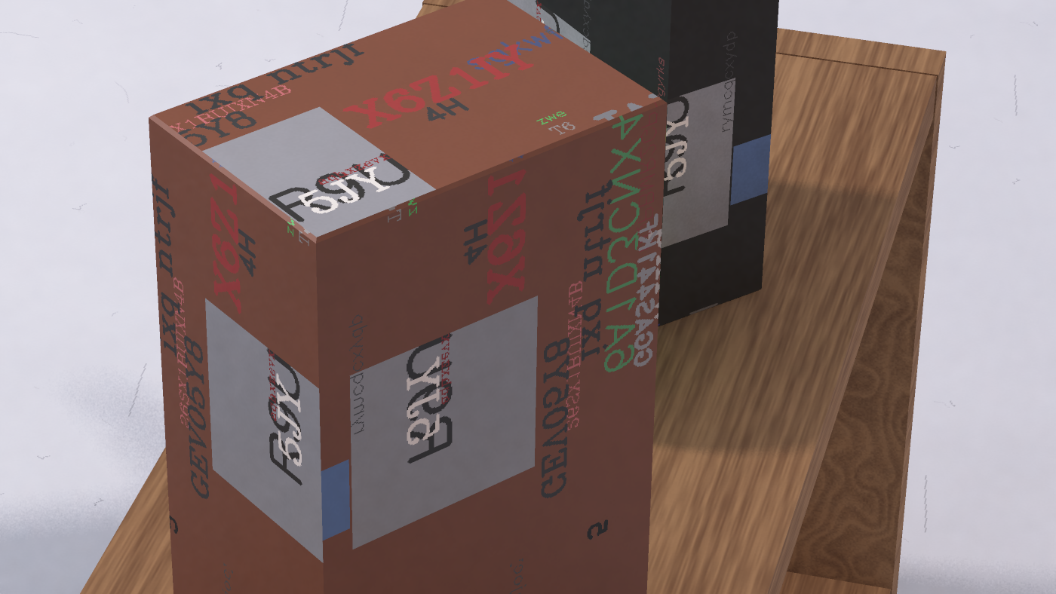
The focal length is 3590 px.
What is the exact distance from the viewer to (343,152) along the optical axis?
756mm

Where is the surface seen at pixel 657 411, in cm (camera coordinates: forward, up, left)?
(97.2, -3.1, -3.5)

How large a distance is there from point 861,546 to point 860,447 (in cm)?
4.2

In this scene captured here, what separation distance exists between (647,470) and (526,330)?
0.066 metres

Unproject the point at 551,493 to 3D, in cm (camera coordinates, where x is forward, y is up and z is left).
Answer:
(81.3, -4.5, -0.5)

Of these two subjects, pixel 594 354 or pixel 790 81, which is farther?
pixel 790 81

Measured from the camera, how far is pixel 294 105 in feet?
2.532

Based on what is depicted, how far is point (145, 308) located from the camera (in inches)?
55.19

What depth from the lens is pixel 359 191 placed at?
2.439ft

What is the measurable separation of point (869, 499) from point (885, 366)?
55 millimetres

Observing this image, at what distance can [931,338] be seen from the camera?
4.567ft

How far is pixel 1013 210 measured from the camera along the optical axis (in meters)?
1.470

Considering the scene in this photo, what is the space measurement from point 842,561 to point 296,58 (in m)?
0.436

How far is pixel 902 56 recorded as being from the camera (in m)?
1.132

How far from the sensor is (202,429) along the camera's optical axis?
79.9 cm

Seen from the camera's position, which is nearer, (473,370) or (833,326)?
(473,370)

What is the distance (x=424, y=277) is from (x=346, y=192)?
0.085ft

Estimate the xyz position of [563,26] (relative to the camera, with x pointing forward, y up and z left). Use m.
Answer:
(0.999, 0.076, -0.010)

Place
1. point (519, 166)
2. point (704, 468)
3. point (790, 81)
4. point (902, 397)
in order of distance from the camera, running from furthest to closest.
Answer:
point (902, 397), point (790, 81), point (704, 468), point (519, 166)

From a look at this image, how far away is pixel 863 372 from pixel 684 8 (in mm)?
271

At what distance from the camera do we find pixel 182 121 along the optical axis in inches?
30.14

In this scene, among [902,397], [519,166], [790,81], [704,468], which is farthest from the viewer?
[902,397]
